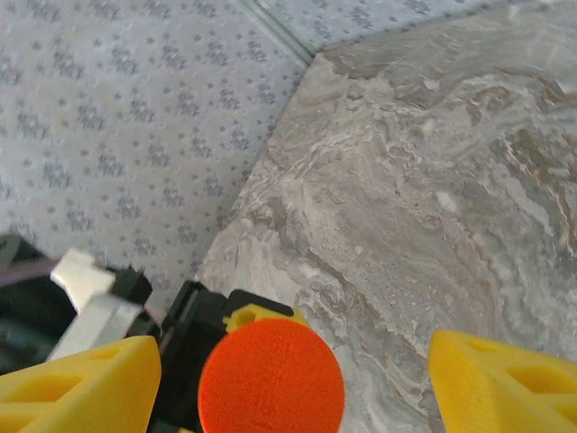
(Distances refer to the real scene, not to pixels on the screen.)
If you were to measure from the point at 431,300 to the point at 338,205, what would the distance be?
0.634 feet

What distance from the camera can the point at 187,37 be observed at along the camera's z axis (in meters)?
0.658

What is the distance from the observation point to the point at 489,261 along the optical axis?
30.8 cm

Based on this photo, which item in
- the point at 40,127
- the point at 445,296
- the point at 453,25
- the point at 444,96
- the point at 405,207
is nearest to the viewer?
the point at 445,296

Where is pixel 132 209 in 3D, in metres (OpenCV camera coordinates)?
(-0.306, -0.014, 0.684)

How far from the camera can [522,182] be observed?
0.317 metres

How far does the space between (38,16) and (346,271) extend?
0.604 m

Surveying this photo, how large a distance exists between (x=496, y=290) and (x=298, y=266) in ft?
0.837

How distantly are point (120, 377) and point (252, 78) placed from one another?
2.449ft

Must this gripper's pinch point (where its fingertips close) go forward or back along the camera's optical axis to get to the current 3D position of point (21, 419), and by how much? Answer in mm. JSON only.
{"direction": "back", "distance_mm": 35}

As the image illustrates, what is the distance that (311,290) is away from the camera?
1.491ft

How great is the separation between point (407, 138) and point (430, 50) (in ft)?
0.470

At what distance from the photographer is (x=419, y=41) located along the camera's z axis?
508 mm

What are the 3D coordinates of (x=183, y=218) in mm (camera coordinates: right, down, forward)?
(-224, 4, 741)

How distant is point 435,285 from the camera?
33.6 cm

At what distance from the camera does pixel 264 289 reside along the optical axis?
52.7 cm

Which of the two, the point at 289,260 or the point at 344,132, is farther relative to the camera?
the point at 344,132

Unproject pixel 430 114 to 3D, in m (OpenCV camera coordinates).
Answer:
(0.174, -0.127, 0.433)

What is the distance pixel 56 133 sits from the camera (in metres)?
0.589

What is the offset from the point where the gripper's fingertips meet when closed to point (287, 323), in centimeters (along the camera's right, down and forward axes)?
(-0.2, 0.5, 3.9)

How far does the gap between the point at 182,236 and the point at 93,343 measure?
629 mm

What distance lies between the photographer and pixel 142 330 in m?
0.155

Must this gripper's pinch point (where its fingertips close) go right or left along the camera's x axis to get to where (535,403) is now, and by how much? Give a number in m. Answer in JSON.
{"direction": "right", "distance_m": 0.040}

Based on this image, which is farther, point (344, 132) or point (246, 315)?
point (344, 132)

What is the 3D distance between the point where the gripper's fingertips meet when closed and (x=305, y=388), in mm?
36

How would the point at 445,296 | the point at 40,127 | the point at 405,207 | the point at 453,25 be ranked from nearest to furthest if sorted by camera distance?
1. the point at 445,296
2. the point at 405,207
3. the point at 453,25
4. the point at 40,127

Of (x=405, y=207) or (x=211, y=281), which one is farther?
(x=211, y=281)
